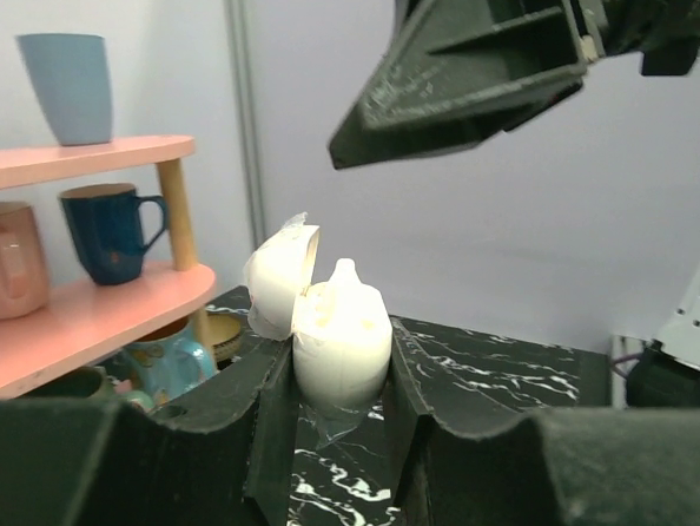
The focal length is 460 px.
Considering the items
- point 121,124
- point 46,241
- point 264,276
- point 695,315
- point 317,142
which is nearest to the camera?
point 264,276

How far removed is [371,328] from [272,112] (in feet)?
2.973

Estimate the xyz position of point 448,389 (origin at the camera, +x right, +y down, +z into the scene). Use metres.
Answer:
(0.019, 0.024, 0.088)

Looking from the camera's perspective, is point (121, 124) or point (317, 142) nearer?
point (121, 124)

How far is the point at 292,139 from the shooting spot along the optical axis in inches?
36.88

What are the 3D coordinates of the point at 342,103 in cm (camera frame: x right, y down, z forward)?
(-1.5, -29.9, 86.3)

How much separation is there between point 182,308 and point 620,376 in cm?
61.7

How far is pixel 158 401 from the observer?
55.2 centimetres

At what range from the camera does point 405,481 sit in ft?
0.259

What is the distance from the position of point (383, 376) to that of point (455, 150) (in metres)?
0.146

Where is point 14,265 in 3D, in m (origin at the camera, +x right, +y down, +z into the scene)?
(-0.325, 0.003, 0.438)

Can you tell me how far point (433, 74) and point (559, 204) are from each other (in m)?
0.670

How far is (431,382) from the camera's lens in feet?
0.301

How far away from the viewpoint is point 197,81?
2.788 feet

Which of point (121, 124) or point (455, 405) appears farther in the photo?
point (121, 124)

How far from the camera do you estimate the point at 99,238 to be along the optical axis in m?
0.519

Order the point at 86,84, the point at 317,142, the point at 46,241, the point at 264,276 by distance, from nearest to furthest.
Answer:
the point at 264,276, the point at 86,84, the point at 46,241, the point at 317,142

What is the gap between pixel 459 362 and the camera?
2.353 ft

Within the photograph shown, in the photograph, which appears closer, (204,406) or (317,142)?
(204,406)

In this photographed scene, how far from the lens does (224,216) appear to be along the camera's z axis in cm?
97.1

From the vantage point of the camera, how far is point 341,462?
0.531 meters

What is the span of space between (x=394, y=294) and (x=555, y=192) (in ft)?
1.183

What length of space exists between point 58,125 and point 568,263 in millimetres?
750
